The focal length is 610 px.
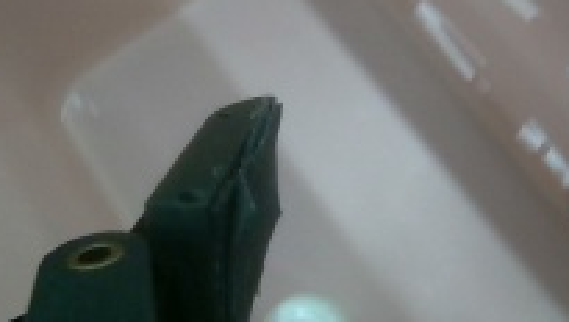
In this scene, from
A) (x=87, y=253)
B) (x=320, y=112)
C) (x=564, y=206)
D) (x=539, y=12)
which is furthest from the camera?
(x=320, y=112)

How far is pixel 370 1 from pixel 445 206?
3.73 inches

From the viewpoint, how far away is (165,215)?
7.0cm

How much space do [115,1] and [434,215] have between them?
15.2 centimetres

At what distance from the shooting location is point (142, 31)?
0.270m

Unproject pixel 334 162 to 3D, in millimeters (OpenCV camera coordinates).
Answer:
(21, 0, 250)

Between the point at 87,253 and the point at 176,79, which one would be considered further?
the point at 176,79

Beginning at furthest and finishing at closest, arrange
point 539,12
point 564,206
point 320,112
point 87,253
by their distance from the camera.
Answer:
point 320,112
point 564,206
point 539,12
point 87,253

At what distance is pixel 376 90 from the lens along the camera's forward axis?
0.828 ft

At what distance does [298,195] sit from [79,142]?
0.094m

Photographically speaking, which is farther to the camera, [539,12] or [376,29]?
[376,29]

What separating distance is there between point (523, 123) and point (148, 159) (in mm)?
155

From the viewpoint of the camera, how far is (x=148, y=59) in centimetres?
27.1

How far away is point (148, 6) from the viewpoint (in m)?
0.260

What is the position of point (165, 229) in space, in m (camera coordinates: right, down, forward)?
(-0.013, 0.007, 0.071)

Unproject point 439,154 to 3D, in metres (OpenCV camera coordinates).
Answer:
(0.064, -0.003, 0.242)

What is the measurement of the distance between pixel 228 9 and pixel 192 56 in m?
0.026

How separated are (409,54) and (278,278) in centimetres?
10.7

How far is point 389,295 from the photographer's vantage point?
0.776ft

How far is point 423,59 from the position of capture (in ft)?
0.818

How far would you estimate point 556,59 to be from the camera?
0.175 m

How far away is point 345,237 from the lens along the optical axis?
24.4 centimetres
